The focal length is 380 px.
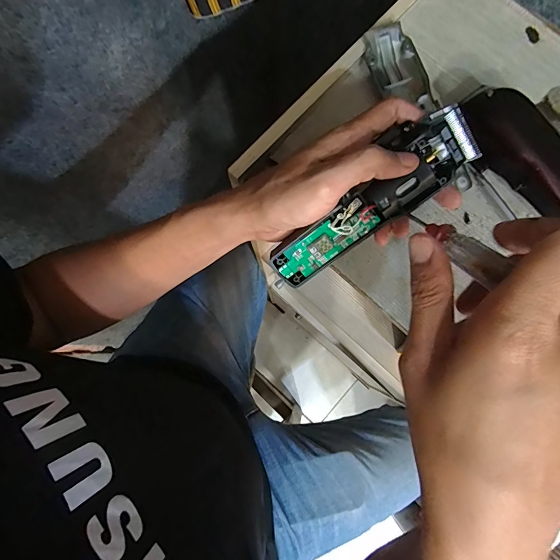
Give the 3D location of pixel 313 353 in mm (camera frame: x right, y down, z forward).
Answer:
(107, 234, 1197)

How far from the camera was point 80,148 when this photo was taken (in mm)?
502

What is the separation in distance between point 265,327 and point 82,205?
72.9cm

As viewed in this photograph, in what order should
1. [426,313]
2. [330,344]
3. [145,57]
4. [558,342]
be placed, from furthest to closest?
[330,344] → [145,57] → [426,313] → [558,342]

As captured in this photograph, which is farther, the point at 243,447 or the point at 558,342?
the point at 243,447

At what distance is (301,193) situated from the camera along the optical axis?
0.249 m

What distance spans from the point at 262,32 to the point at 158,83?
7.52 inches

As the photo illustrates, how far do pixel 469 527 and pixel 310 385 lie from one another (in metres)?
1.032

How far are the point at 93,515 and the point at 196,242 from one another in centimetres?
19.4

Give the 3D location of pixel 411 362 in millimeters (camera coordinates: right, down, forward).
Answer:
(66, 42, 189)

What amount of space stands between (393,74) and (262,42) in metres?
0.369

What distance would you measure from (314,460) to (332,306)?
23.5cm

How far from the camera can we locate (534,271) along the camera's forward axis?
0.499ft

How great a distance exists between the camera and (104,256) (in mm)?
334

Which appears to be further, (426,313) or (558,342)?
(426,313)

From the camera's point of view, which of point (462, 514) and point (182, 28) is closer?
point (462, 514)

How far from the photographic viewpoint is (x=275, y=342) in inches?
47.16

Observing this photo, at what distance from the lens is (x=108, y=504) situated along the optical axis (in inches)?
8.90

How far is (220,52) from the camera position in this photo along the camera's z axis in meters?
0.581

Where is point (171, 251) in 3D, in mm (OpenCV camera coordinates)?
(-91, -24, 317)

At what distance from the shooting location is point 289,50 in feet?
2.148

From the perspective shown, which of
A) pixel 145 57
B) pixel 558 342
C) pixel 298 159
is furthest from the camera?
pixel 145 57

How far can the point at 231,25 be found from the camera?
547 millimetres
